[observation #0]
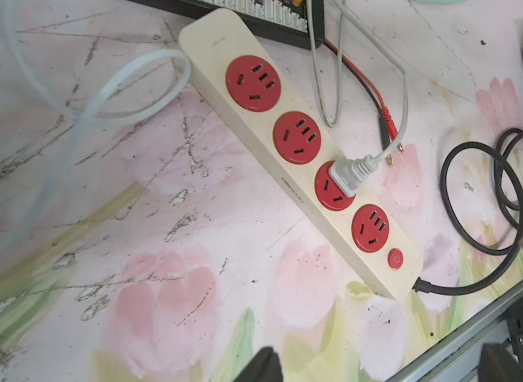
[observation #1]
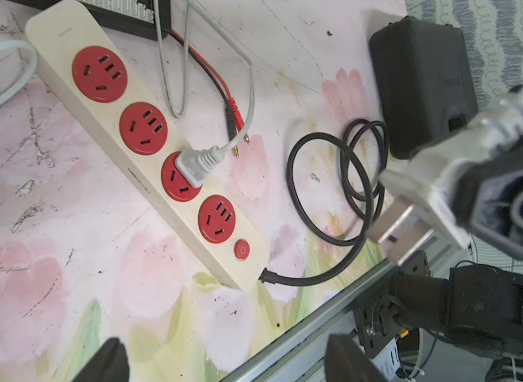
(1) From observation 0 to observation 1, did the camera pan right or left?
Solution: right
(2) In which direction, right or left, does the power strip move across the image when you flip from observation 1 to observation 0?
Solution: right
